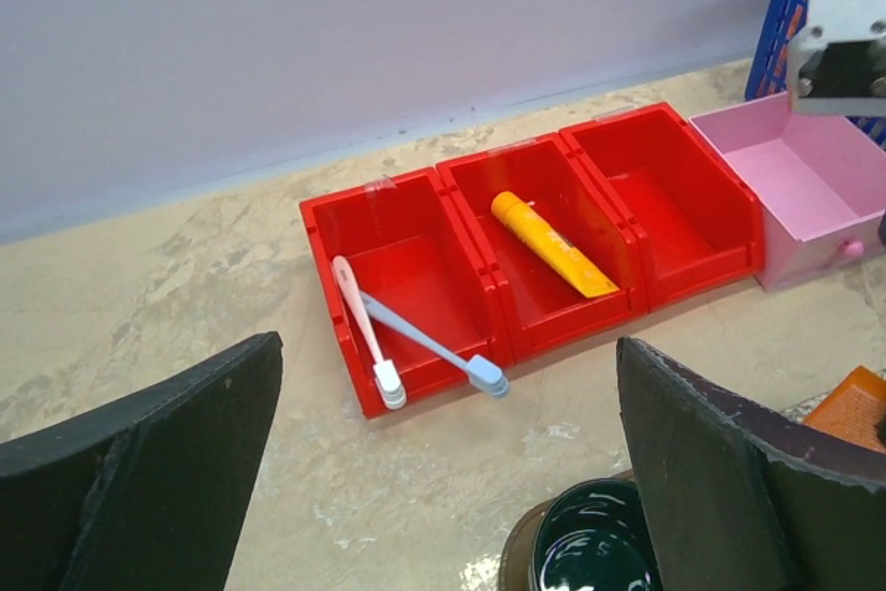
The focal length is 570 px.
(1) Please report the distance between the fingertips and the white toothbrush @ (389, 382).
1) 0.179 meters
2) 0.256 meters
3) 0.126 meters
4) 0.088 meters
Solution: 2) 0.256 meters
